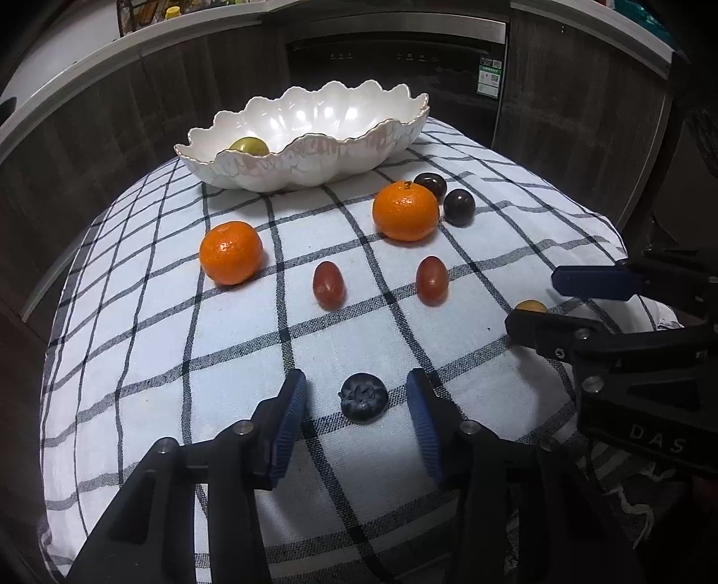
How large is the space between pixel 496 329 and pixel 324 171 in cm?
16.8

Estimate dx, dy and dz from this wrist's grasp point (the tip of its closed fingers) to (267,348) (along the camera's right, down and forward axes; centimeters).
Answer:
(-4.7, -1.2, 1.2)

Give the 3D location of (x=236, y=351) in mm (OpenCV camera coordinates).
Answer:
(-66, 25, 142)

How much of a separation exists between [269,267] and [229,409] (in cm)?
9.9

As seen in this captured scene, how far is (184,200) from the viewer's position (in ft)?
0.860

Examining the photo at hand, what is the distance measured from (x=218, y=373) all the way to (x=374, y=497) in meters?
0.101

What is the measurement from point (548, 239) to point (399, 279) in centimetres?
13.3

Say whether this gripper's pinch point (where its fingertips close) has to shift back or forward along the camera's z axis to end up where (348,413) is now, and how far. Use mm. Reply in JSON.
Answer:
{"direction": "back", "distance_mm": 19}

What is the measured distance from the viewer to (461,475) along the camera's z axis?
62 mm

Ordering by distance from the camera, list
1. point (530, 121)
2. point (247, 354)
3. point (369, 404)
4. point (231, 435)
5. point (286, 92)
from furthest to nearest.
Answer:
point (530, 121), point (286, 92), point (247, 354), point (369, 404), point (231, 435)

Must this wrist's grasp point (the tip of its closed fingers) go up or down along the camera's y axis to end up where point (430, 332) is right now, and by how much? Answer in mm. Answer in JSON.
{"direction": "up", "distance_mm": 21}

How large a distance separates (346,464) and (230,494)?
2.53 inches

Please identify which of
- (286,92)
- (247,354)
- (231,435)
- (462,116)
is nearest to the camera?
(231,435)

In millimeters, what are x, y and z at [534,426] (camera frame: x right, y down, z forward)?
(87, 58, 104)

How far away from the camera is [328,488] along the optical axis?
3.83 inches

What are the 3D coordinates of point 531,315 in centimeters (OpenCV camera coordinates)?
(7.9, 0.4, 10.6)

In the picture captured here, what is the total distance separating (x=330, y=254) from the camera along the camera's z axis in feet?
0.603

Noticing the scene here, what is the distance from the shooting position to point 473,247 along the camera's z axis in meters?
0.178

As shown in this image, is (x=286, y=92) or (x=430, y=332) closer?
(x=430, y=332)

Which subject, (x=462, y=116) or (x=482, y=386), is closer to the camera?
(x=482, y=386)

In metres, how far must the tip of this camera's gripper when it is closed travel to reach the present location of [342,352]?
0.015

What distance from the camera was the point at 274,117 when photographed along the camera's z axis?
0.323 metres

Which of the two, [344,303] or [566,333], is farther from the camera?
[344,303]

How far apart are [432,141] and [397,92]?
0.083 metres

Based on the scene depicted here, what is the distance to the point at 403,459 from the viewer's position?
0.339ft

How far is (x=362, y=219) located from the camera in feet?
0.678

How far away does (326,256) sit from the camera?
183mm
